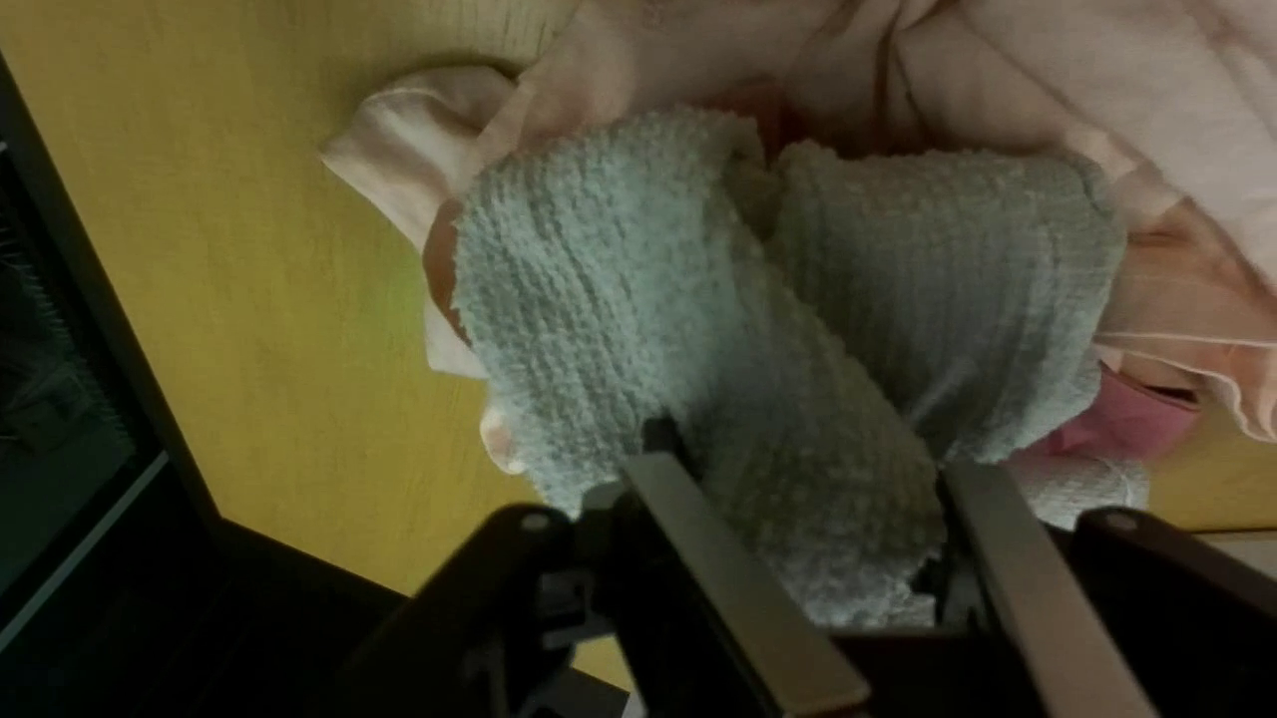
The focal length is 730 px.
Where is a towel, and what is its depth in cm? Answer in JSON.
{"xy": [822, 305], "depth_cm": 14.9}
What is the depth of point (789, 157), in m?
0.152
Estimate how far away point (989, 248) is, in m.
0.143
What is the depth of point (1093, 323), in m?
0.153
